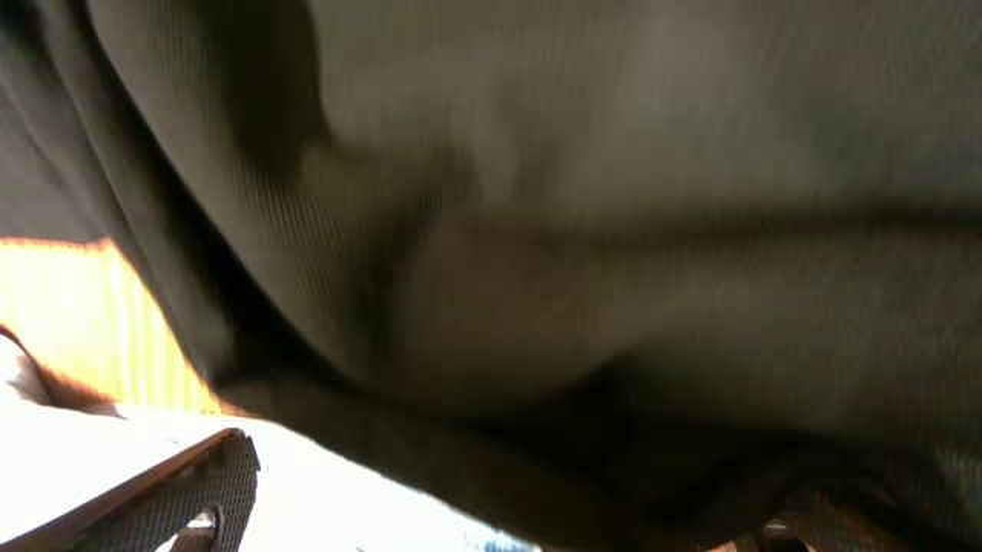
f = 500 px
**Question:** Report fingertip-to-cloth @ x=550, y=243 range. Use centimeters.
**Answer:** 4.3

